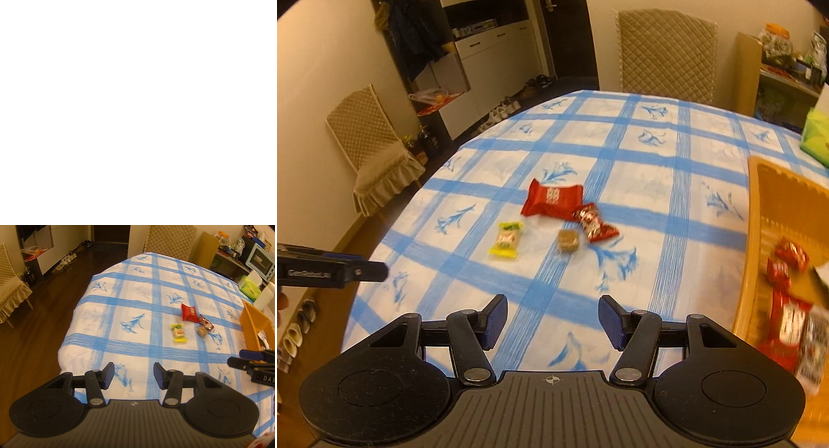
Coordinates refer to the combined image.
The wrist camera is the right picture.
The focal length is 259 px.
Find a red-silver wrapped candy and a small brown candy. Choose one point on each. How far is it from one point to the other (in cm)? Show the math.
Red-silver wrapped candy: at (594, 226), depth ~ 26.5 cm
Small brown candy: at (569, 240), depth ~ 26.4 cm
Gap across the image ~ 3.1 cm
Depth gap = 26.5 - 26.4 = 0.1 cm
Straight-line distance = sqrt(gap across the image**2 + depth gap**2) = sqrt(3.1**2 + 0.1**2) = 3.1 cm
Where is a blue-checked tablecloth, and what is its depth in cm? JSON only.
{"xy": [639, 179], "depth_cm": 31.8}
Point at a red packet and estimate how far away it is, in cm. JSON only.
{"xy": [551, 202], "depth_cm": 28.6}
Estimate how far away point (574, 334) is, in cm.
21.3
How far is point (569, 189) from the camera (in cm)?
29.6
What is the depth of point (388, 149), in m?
1.50
